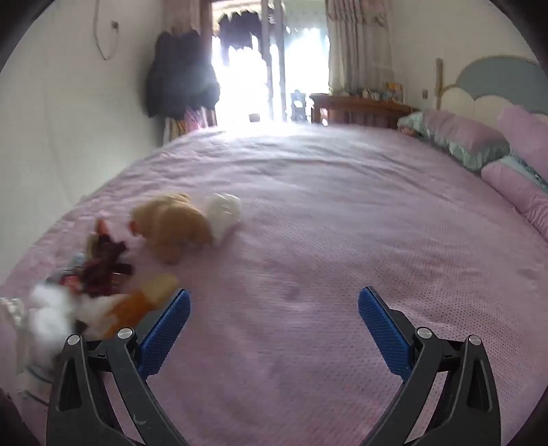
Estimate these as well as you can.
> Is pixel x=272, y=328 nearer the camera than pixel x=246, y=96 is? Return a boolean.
True
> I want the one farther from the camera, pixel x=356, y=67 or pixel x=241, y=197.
Pixel x=356, y=67.
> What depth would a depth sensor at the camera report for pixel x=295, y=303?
Roughly 189 millimeters.
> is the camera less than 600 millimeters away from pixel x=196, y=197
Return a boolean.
True
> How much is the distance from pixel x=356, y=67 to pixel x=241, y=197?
Roughly 2329 millimeters.
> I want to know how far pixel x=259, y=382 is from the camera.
Roughly 129 millimeters.
